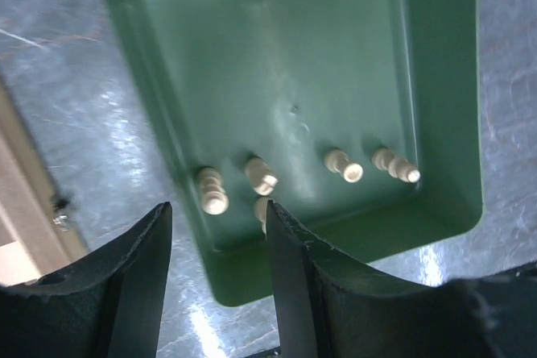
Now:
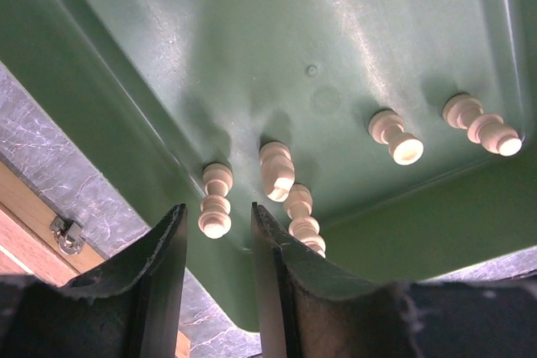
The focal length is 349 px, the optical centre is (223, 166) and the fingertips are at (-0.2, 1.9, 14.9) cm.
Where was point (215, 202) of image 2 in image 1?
[215, 188]
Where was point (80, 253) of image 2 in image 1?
[69, 231]
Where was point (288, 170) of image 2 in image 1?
[272, 173]
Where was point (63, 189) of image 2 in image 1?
[71, 169]
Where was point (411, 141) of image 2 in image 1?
[355, 165]
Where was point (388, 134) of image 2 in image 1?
[339, 162]
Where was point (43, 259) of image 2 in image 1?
[35, 228]
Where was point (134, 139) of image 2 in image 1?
[152, 136]
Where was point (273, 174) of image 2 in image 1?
[260, 174]
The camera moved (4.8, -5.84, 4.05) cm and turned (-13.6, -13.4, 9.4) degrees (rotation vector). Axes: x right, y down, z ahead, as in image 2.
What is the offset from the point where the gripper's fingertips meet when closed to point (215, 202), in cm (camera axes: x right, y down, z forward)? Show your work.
Same point in image 1: (215, 188)
Lens distortion: small
With the camera's turn undone = (215, 188) rotated by (13.6, 13.4, -9.4) degrees = (295, 98)
Disparity in y = 98 − 202 = -104 px
Pixels from centre = 98 − 166 = -68 px
Depth = (focal length × move down − pixels from centre × move ahead) / disparity = (349 × (-5.84) − (-68) × 4.05) / (-104) = (-2038.16 − (-275.4)) / (-104) = -1762.76 / (-104) = 16.9 cm
Right of the camera = (x − centre x) × depth / focal length = (215 − 223) × 16.9 / 349 = -0.4 cm
Down from the camera = (y − centre y) × depth / focal length = (202 − 166) × 16.9 / 349 = 1.7 cm
Offset = (right, down, depth) − fingertips = (-0.4, 1.7, 16.9) − (-0.2, 1.9, 14.9) = (-0.2, -0.2, 2.0) cm
Would the fingertips close on that exact spot? maybe
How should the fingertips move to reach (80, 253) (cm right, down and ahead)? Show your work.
Same point in image 1: (69, 231)
Lens distortion: small
With the camera's turn undone = (69, 231) rotated by (13.6, 13.4, -9.4) degrees = (166, 162)
Disparity in y = 162 − 253 = -91 px
Pixels from centre = 162 − 166 = -4 px
Depth = (focal length × move down − pixels from centre × move ahead) / disparity = (349 × (-5.84) − (-4) × 4.05) / (-91) = (-2038.16 − (-16.2)) / (-91) = -2021.96 / (-91) = 22.2 cm
Right of the camera = (x − centre x) × depth / focal length = (80 − 223) × 22.2 / 349 = -9.1 cm
Down from the camera = (y − centre y) × depth / focal length = (253 − 166) × 22.2 / 349 = 5.5 cm
Offset = (right, down, depth) − fingertips = (-9.1, 5.5, 22.2) − (-0.2, 1.9, 14.9) = (-8.9, 3.6, 7.3) cm
Would the fingertips close on that exact spot? no
